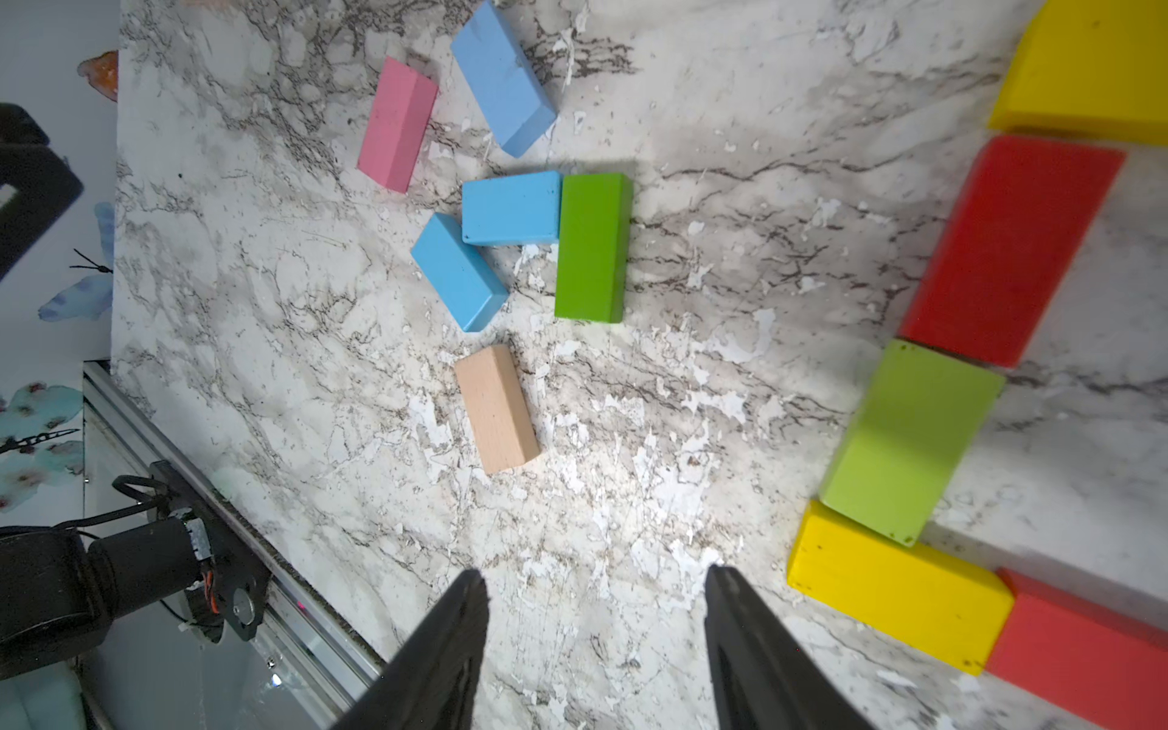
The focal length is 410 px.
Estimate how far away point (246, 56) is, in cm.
30.8
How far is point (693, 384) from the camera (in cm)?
18.2
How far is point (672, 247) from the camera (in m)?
0.181
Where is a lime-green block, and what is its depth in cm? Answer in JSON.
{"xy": [909, 437], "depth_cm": 13.8}
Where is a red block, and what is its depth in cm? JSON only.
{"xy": [1010, 247], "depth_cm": 12.3}
